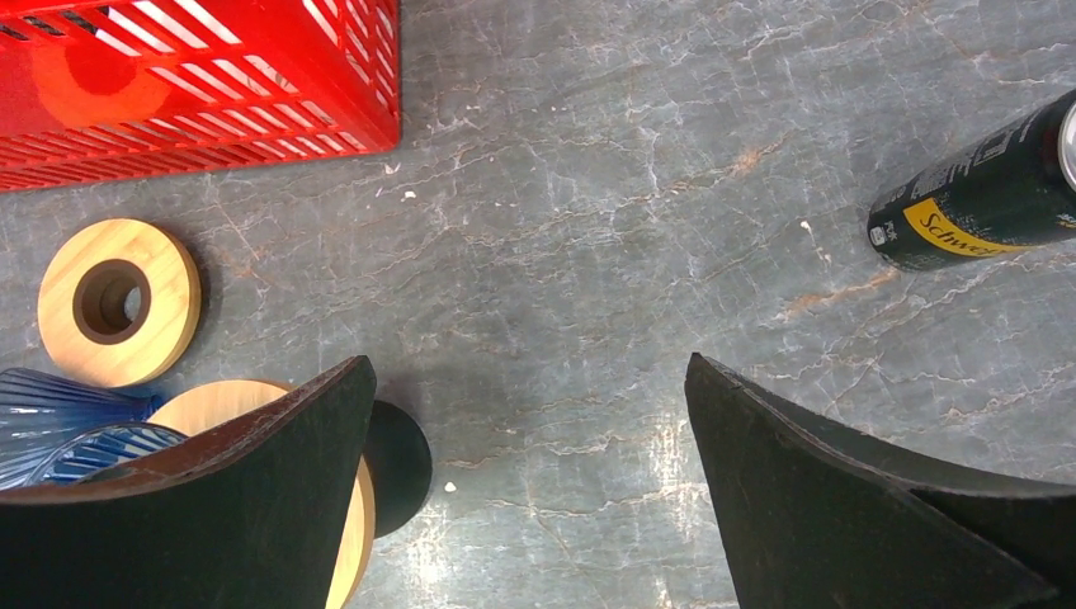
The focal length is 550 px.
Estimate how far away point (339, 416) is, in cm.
12.3
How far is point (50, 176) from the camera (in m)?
0.384
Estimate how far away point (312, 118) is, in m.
0.309
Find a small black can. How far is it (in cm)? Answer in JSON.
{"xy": [987, 206], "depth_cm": 23.9}
